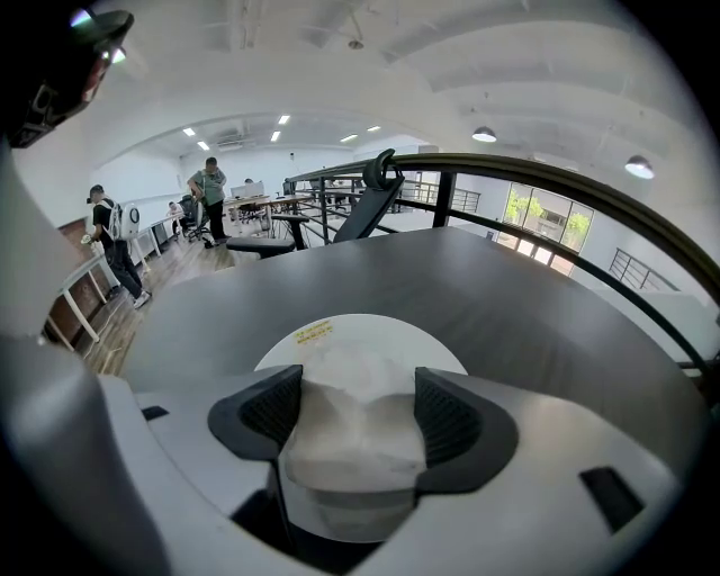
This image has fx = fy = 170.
range to the point at [423, 164] (centimetres)	59
further back: the point at [273, 284] or the point at [225, 255]	point at [225, 255]
farthest of the point at [467, 353] and the point at [406, 302]	point at [406, 302]
the point at [362, 206] compared to the point at [488, 377], nearer	point at [488, 377]
the point at [406, 302] / the point at [423, 164] distance (centimetres)	70
line length the point at [273, 284] to the point at [467, 353] (centimetres)	23
